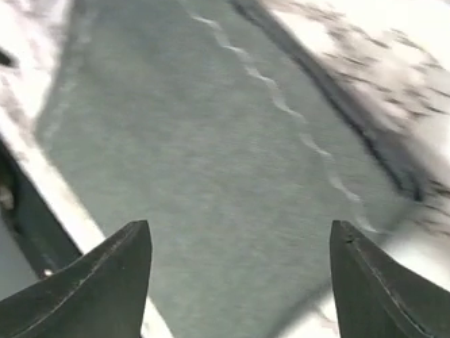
<question>Should you shift left or right to be lined up with the grey cloth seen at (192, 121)?</question>
<answer>left</answer>
<question>How far ahead of the fingertips, in the direction they point, is the grey cloth? A rough figure will do.</question>
<answer>13 centimetres</answer>
